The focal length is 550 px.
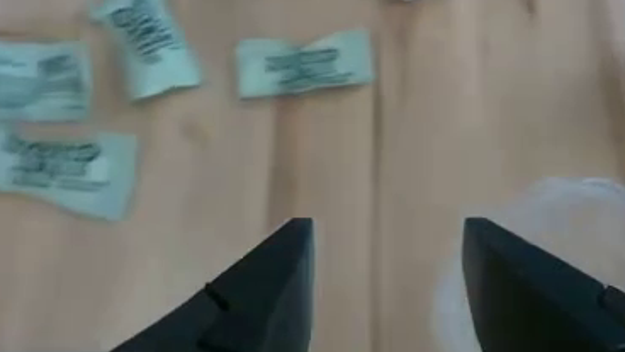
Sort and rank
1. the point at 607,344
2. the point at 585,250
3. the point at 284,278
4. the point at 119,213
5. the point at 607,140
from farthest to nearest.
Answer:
1. the point at 607,140
2. the point at 585,250
3. the point at 119,213
4. the point at 284,278
5. the point at 607,344

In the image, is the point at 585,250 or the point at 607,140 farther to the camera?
the point at 607,140

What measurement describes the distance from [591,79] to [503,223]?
0.096 metres

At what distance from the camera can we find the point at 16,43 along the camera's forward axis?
23.3 centimetres

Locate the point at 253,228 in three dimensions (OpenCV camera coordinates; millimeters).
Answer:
(-23, 21, 222)

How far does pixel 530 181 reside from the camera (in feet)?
0.803

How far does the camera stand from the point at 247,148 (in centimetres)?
23.2

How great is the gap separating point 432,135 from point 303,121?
0.058 metres

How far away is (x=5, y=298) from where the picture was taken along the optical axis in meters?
0.202

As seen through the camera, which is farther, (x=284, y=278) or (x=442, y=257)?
(x=442, y=257)

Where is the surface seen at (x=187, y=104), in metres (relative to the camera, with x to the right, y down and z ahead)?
(-0.052, -0.030, 0.235)

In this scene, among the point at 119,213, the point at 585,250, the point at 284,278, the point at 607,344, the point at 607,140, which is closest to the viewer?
the point at 607,344

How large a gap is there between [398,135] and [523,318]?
0.170m

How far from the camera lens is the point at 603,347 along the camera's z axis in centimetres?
5.9

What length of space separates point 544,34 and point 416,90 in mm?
81

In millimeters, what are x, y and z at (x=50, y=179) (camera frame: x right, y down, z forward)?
(-99, 1, 215)

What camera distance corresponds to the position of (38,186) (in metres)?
0.214

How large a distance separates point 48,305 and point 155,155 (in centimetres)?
6.6

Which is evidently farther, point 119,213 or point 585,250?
point 585,250

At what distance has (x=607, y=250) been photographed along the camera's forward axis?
238mm

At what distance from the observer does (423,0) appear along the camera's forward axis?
269 millimetres

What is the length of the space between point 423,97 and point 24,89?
0.168 meters

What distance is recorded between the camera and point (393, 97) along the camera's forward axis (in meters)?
0.249
